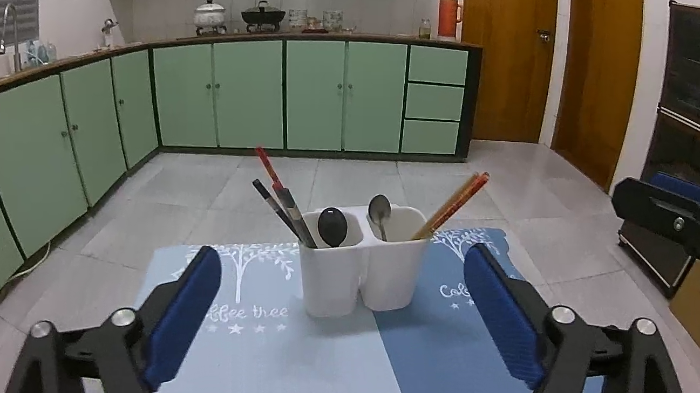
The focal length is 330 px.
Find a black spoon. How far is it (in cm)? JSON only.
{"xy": [331, 220], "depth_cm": 39.0}
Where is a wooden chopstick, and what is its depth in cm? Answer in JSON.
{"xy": [460, 198], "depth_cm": 31.6}
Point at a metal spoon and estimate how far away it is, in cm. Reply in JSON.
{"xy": [379, 206], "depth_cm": 39.4}
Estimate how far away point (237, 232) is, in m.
1.356
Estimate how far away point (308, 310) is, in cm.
38.2
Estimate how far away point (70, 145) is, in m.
1.161
